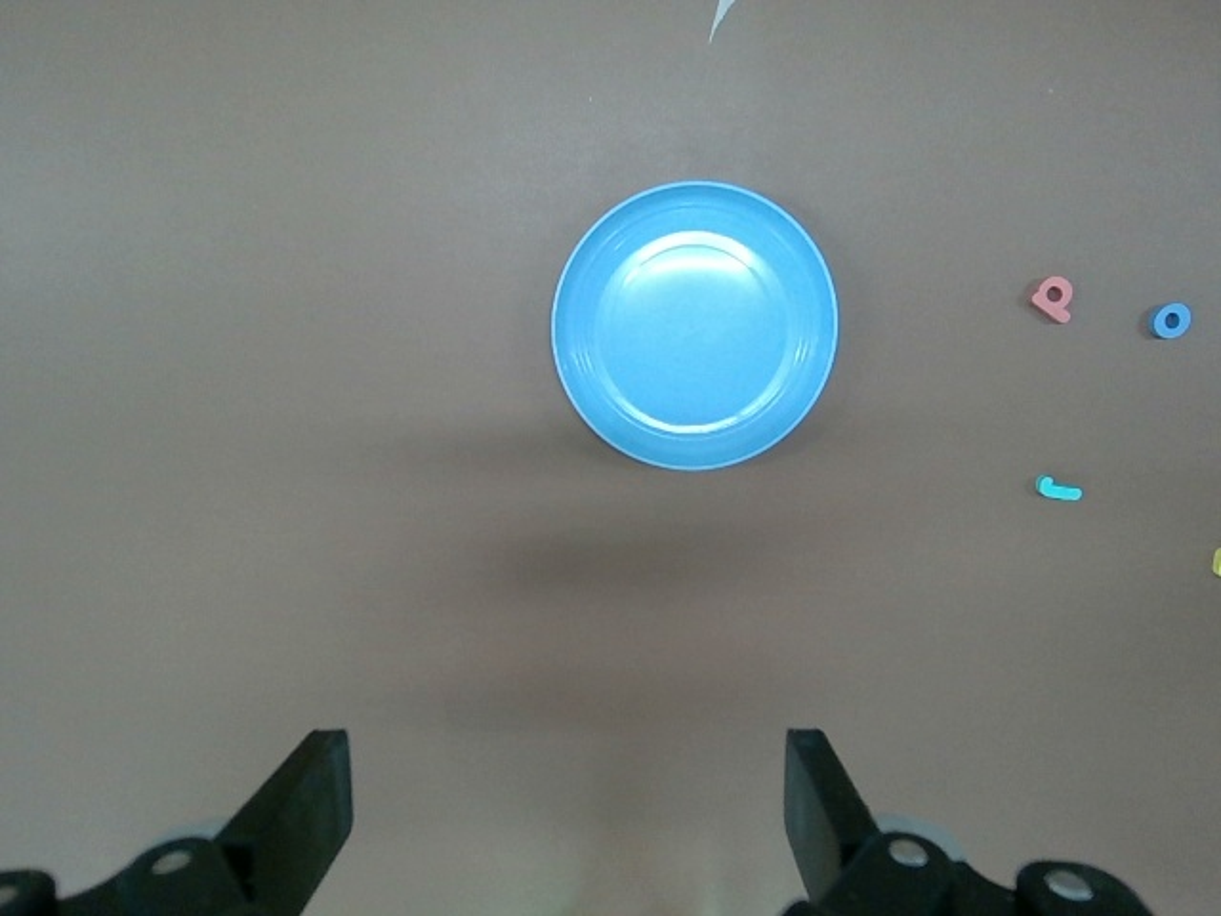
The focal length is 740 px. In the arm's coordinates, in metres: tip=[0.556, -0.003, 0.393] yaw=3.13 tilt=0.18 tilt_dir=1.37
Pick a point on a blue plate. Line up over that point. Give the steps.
Blue plate: pixel (693, 315)
Spot straight below the gripper: (620, 410)
Offset right in the picture ~ 0.052 m
Offset up in the picture ~ 0.066 m
Picture right, in the arm's axes = (cos(yaw), sin(yaw)) = (cos(3.13), sin(3.13)) = (-1.000, 0.012)
Picture up, in the arm's axes = (-sin(yaw), cos(yaw)) = (-0.012, -1.000)
Move = offset right * picture right + offset up * picture up = 0.052 * (-1.000, 0.012) + 0.066 * (-0.012, -1.000) = (-0.053, -0.065) m
Goal = tip + move = (0.556, -0.003) + (-0.053, -0.065) = (0.503, -0.068) m
Length of the move = sqrt((-0.053)**2 + (-0.065)**2) = 0.084 m
Already lined up (within 0.02 m)? 0.084 >= 0.02, so no
